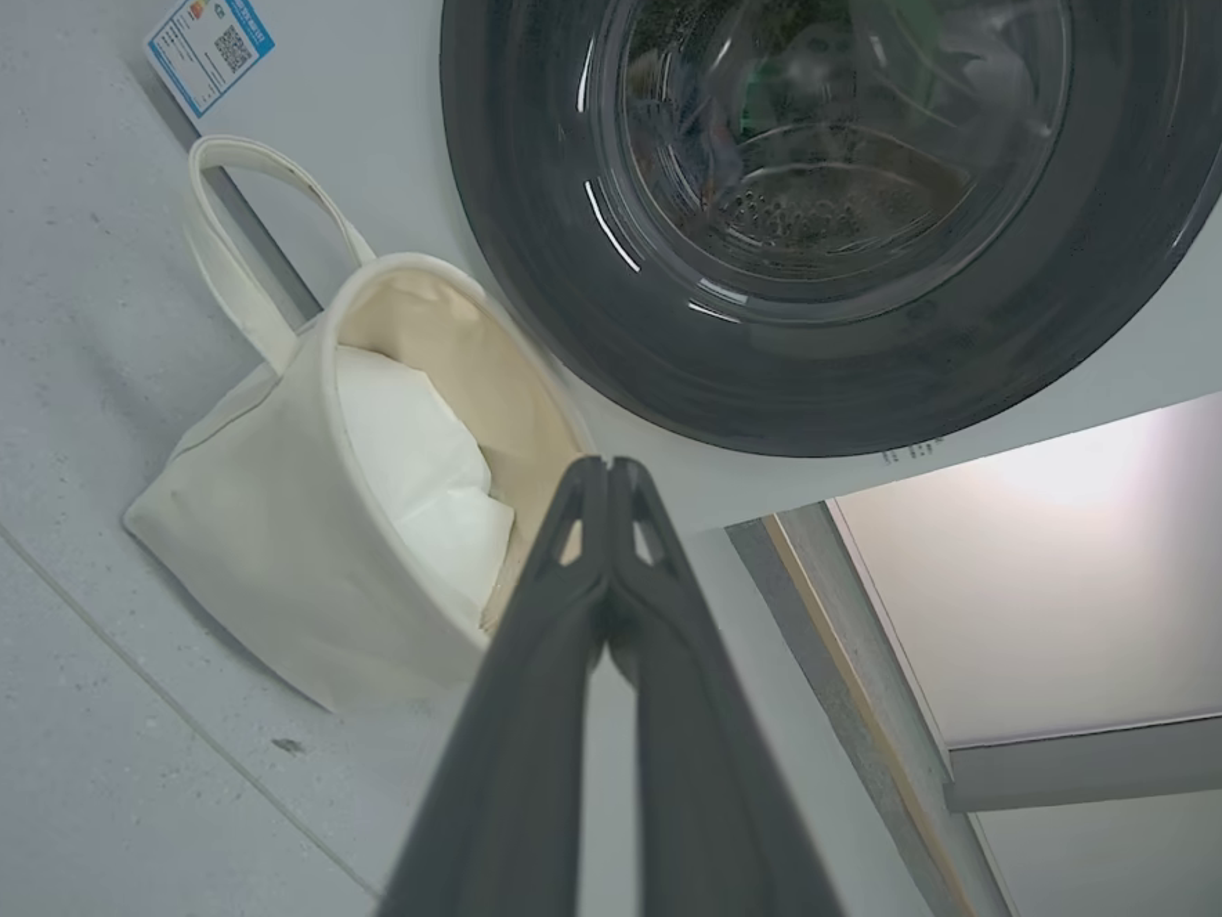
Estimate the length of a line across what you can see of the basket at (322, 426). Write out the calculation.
Physical size ≈ 28.2 cm
Edges: (205, 609), (432, 258)
Apparent size = √((432 − 205)² + (609 − 258)²) = 418 px
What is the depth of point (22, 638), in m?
0.39
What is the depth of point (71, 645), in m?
0.41
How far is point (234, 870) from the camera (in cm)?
44.7
